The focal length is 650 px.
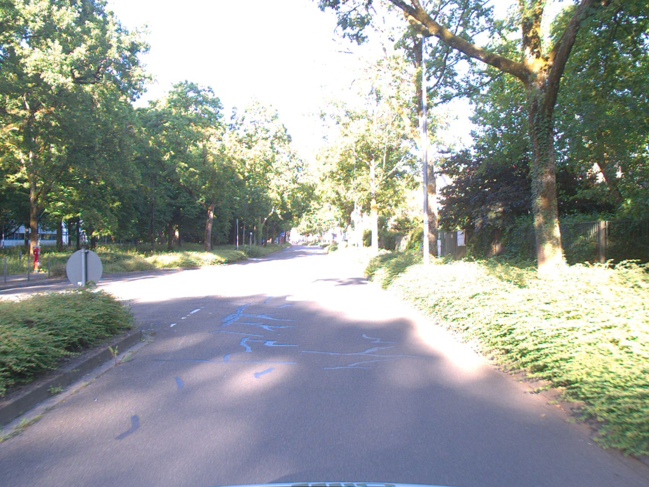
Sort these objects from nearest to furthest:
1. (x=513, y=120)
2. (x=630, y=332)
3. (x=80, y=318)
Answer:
(x=630, y=332)
(x=80, y=318)
(x=513, y=120)

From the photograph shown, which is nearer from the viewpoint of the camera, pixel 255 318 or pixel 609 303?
pixel 609 303

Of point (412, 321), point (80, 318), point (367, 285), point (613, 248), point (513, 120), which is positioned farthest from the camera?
point (513, 120)

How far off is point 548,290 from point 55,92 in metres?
20.3

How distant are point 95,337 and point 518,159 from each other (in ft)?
68.0

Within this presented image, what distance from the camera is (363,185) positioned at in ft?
135

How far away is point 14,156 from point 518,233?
29.8 m

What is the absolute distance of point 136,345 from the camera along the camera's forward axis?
9.33m

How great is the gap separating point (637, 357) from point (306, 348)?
4.54 m

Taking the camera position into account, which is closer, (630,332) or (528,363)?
(630,332)

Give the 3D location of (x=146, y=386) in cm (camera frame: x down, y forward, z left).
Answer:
(141, 674, 184)

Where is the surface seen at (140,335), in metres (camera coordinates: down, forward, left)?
(1.32, 9.81, 2.77)

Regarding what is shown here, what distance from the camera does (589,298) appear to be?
7.18 metres

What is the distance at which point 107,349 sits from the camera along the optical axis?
8163 millimetres

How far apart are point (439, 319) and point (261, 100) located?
3907 cm

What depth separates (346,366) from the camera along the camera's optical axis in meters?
7.87

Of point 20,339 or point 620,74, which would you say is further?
point 620,74

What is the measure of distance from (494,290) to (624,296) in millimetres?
3391

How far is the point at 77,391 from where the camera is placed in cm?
654

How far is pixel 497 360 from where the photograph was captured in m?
8.45

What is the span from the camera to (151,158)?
45776 millimetres

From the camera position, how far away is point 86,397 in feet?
20.6

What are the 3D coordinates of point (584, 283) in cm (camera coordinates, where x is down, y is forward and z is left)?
(46, 796, -313)
